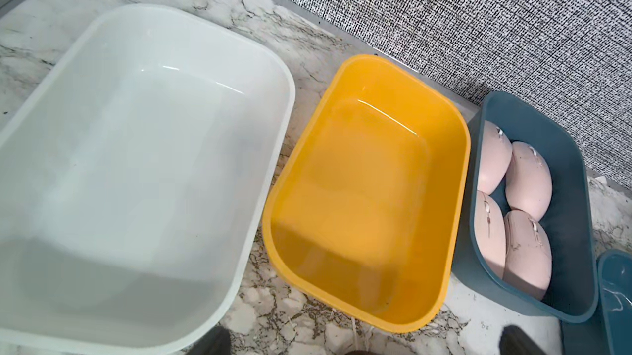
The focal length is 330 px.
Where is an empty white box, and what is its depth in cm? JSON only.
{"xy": [104, 179], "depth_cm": 26.8}
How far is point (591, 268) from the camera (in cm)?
34.6
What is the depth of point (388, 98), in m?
0.386
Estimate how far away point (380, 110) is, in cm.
39.9
